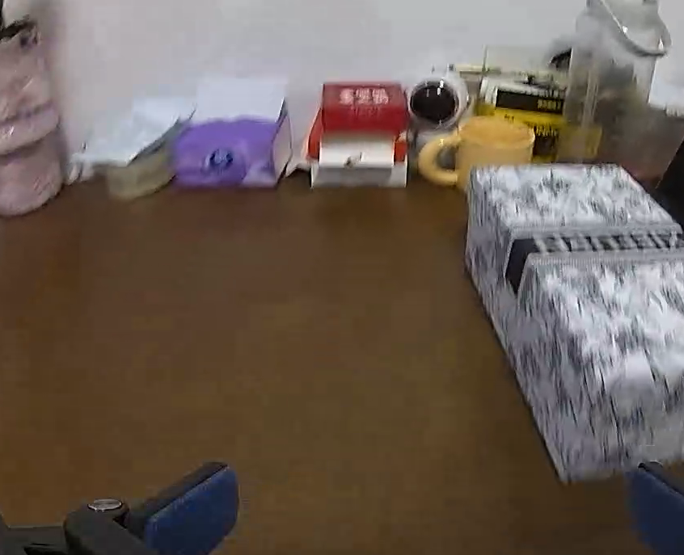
Of the spot at (232,19) and the spot at (29,324), which has the smaller depth? -> The spot at (29,324)
Of the spot at (480,60) and the spot at (563,229), which has the smaller depth? -> The spot at (563,229)
Quick sanity check: the spot at (407,73) more than 70 in out from the camera? -> No
camera to the spot at (238,8) distance pls -> About 28.1 in
What's the camera's distance to the spot at (247,78)? -> About 30.1 in
